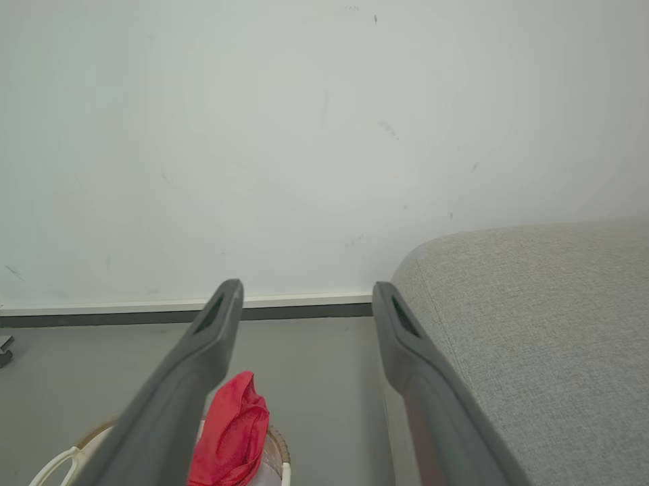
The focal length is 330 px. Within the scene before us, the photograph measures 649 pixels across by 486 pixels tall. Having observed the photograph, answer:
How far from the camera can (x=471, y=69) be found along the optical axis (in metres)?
0.56

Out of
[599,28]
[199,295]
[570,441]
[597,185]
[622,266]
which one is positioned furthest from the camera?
[199,295]

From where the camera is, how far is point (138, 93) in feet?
1.90

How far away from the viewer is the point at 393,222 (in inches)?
27.13

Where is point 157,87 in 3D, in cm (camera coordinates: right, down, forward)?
(-29.1, -27.1, 57.5)

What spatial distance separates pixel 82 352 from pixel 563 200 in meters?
1.13

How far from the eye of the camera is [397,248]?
720mm

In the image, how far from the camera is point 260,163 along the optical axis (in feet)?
2.09

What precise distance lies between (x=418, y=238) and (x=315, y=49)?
40.1 cm

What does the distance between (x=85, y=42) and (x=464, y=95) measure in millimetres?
640

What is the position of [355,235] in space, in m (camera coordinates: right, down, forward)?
(0.066, -0.015, 0.707)

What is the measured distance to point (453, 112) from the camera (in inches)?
23.08

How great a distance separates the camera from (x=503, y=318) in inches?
11.44

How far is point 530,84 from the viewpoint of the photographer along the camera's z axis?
563 millimetres

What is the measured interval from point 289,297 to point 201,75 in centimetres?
48.5

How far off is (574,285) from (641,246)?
0.351ft

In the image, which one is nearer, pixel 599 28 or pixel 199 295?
pixel 599 28

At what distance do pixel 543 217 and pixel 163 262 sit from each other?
826mm

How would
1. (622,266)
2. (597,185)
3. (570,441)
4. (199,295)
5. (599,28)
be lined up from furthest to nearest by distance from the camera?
(199,295) > (597,185) > (599,28) > (622,266) > (570,441)

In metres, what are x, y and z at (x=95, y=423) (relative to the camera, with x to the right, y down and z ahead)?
(-0.446, 0.351, 0.585)

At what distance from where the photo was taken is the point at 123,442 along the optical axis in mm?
56

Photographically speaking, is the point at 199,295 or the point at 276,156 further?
the point at 199,295

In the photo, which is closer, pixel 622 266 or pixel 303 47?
pixel 622 266
